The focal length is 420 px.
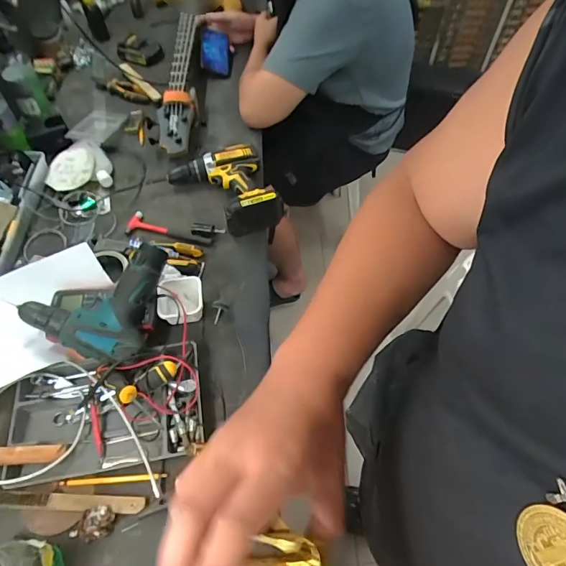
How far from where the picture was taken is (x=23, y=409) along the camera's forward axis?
63.7 cm

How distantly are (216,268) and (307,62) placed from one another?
515 millimetres

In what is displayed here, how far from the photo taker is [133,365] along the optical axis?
0.64 meters

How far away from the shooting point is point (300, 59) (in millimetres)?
932

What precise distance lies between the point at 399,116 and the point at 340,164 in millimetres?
228

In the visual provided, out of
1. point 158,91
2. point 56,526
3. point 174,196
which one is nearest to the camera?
point 56,526

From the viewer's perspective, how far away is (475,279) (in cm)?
25.4

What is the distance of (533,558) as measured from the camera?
223 mm

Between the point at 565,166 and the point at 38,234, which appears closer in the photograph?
the point at 565,166

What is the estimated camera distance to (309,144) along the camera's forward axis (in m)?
1.15

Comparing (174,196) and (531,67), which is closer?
(531,67)

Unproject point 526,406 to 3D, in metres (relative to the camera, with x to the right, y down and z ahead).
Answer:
(0.125, 0.063, 0.216)

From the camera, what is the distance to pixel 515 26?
1809mm

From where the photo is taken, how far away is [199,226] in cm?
82.2

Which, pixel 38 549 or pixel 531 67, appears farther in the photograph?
pixel 38 549

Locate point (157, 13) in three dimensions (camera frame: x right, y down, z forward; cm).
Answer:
(-37.8, -81.3, 127.1)

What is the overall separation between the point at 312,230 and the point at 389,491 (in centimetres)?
114.7

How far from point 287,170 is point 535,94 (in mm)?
993

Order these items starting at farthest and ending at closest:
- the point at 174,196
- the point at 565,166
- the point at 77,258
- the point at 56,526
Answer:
the point at 174,196, the point at 77,258, the point at 56,526, the point at 565,166

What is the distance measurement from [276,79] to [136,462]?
0.83m

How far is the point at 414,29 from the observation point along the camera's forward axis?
1.17 m

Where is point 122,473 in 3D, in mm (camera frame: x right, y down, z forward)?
(-225, 267, 590)

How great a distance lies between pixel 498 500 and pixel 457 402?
0.07 metres
